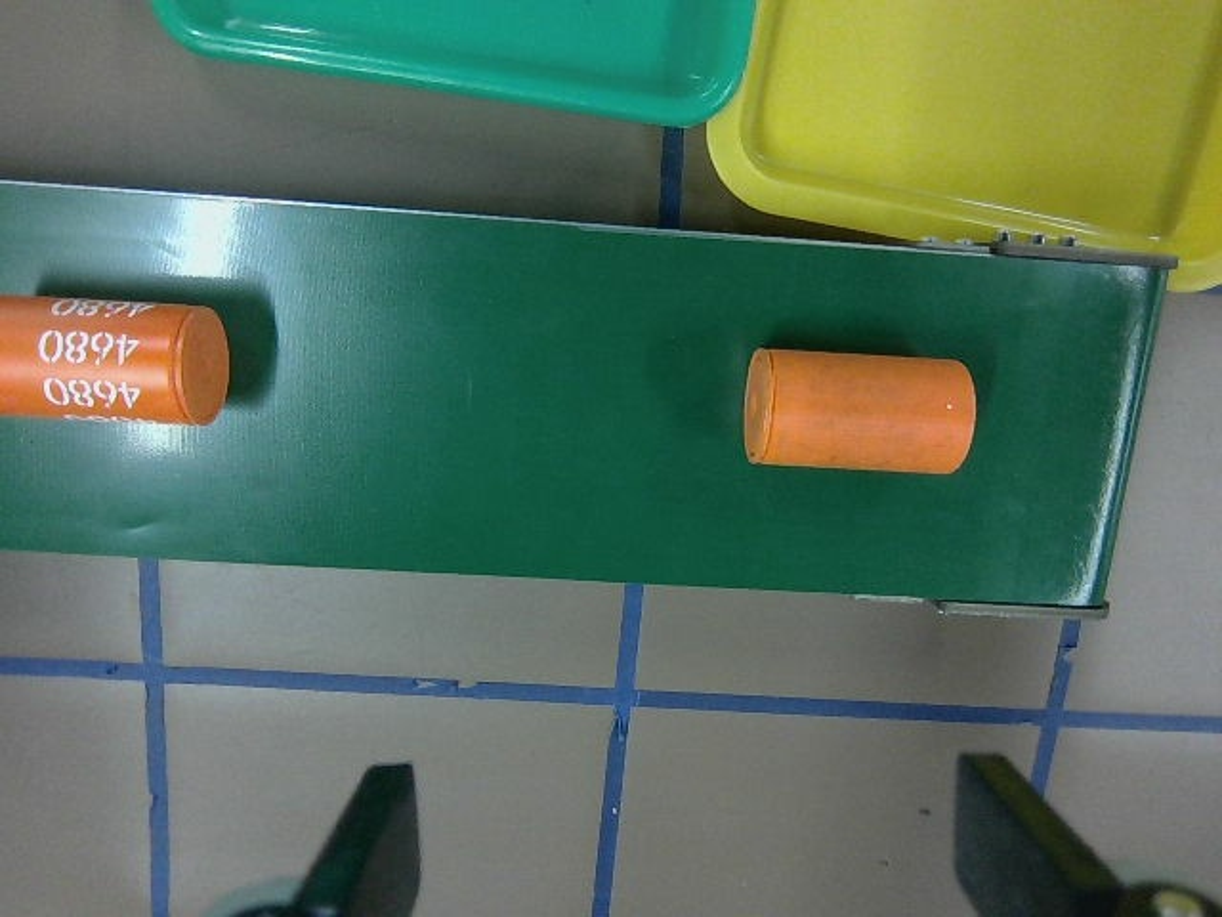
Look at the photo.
Operator: How long is the plain orange cylinder at (860, 411) (centimetres)?
Robot: 8.7cm or so.
Operator: What's the range from the camera to the plain orange cylinder at (860, 411) (centimetres)?
Robot: Looks like 33.8cm.
Operator: Let's figure out how wide the plain orange cylinder at (860, 411) is. Measure in centimetres.
Robot: 4.4cm or so.
